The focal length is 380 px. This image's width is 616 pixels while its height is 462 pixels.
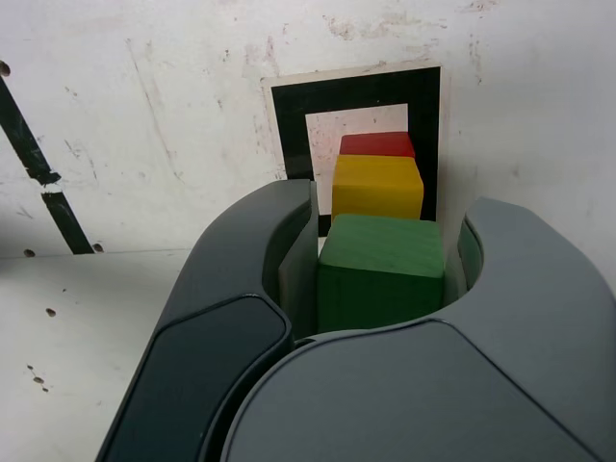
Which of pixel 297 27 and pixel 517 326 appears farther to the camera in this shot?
pixel 297 27

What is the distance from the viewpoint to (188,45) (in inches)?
8.46

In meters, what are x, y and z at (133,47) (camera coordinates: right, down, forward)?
(-0.101, -0.108, 0.218)

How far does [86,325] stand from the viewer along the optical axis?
34.8cm

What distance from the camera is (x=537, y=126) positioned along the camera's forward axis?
22.1 centimetres

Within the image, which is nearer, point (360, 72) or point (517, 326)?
point (517, 326)

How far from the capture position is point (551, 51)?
0.655 feet

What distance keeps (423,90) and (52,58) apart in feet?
0.730

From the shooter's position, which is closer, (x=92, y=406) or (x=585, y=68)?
(x=585, y=68)

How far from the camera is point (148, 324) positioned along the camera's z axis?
1.117 feet

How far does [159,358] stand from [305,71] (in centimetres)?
19.1

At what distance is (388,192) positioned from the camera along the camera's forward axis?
16.4 centimetres

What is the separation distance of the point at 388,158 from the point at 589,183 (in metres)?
0.143

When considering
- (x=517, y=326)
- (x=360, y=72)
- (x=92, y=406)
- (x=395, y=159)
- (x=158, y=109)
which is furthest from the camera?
(x=92, y=406)

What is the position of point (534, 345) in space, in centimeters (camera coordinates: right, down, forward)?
(3.7, 1.8, 6.0)

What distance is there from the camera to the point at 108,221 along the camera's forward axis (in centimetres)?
28.5

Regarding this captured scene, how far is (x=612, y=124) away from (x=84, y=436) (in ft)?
1.944

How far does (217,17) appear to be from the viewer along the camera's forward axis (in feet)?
0.677

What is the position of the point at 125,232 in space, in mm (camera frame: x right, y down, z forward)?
(-138, 1, 289)

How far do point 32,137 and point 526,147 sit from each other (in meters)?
0.323

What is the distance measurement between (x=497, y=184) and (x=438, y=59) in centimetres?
8.9

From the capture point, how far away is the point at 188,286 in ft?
0.263

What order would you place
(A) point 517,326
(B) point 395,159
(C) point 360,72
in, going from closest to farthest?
1. (A) point 517,326
2. (B) point 395,159
3. (C) point 360,72
